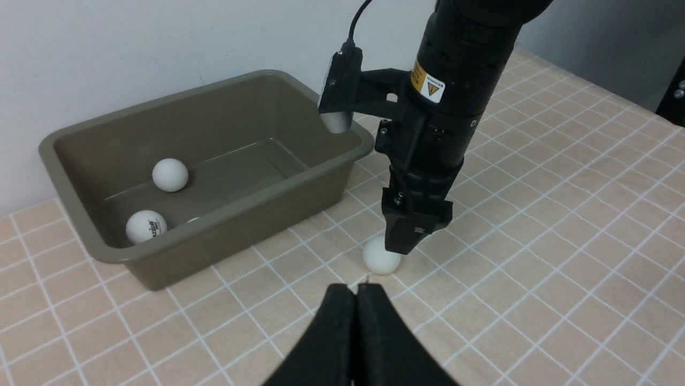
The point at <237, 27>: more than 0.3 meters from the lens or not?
Yep
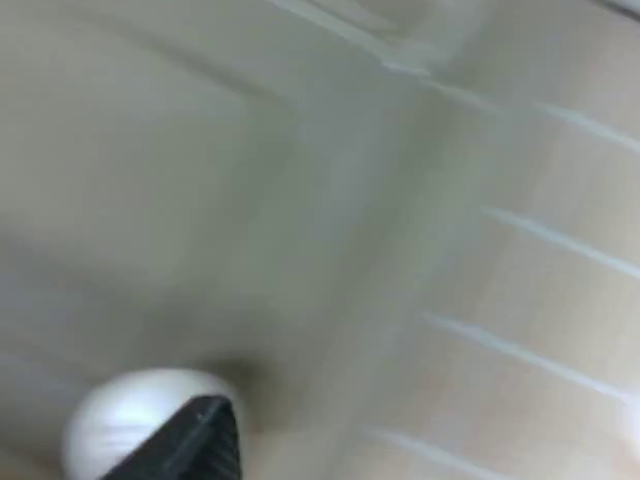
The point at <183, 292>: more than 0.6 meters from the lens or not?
Nope
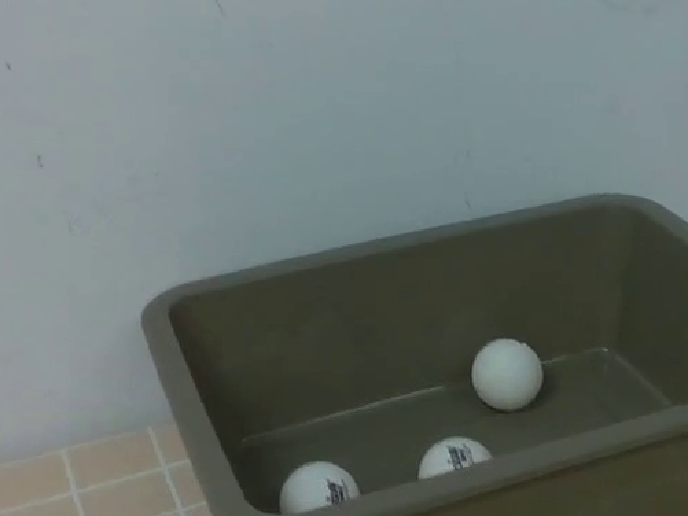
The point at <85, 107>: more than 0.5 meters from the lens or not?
Yep
